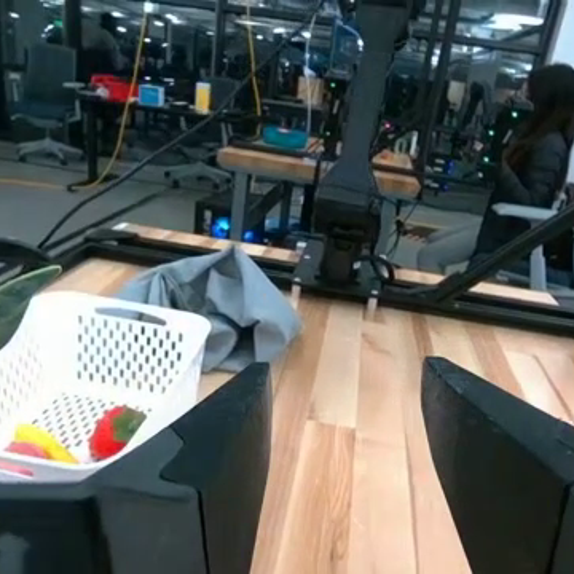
**Question:** move needed by the fingertips to reach the red toy strawberry, gripper frame
I need it in centimeters.
**Answer:** 13.6 left, 15.6 down and 21.3 forward

